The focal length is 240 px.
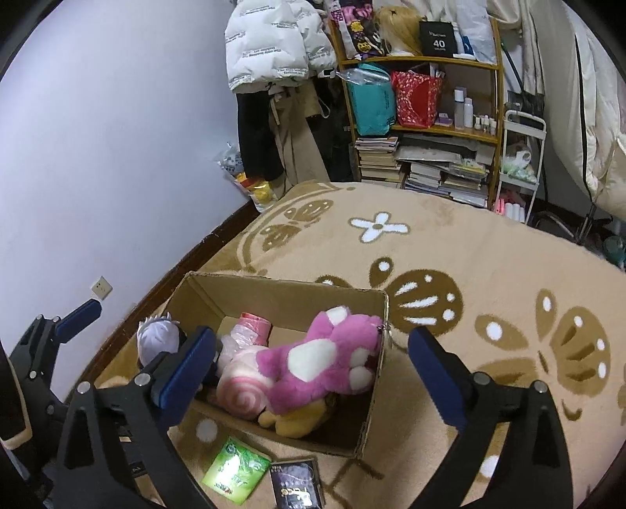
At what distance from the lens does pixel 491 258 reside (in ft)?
1.06

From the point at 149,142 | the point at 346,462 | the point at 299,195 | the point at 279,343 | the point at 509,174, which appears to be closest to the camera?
the point at 346,462

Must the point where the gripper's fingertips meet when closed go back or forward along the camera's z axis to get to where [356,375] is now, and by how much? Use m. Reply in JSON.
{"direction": "forward", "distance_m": 0.041}

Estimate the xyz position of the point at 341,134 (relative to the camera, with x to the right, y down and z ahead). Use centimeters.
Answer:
(14.9, -63.8, 111.4)

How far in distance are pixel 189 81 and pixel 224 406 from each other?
4.225ft

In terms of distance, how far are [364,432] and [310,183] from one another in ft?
2.24

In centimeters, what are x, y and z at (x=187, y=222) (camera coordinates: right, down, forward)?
(-63.7, -19.0, 111.4)

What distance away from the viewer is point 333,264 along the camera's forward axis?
0.39 meters

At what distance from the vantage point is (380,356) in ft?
0.55

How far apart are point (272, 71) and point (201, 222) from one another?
33.21 inches

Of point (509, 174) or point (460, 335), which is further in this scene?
point (509, 174)

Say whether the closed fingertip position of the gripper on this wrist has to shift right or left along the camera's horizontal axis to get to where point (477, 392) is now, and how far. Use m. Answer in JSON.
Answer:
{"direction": "right", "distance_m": 0.055}

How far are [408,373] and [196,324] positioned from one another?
0.28 metres

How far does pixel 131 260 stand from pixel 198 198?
0.47m

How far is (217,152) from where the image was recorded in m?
1.10

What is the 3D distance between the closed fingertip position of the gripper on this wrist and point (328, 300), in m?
0.11

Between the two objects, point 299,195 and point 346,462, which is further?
point 299,195

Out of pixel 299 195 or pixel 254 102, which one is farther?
pixel 254 102

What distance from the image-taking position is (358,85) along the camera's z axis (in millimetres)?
775

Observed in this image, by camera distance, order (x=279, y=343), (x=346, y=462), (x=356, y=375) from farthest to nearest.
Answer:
1. (x=279, y=343)
2. (x=346, y=462)
3. (x=356, y=375)

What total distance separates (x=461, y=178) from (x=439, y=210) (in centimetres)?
70.7

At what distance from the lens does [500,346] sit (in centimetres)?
22.7

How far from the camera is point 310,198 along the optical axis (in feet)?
1.94

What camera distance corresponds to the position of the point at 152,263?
1.00 m

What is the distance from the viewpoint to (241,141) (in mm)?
1001

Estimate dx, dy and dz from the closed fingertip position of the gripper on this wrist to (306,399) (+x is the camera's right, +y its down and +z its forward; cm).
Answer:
(-0.6, 8.0, 4.8)

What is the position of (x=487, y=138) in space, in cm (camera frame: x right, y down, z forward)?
(72.8, -50.5, 71.0)
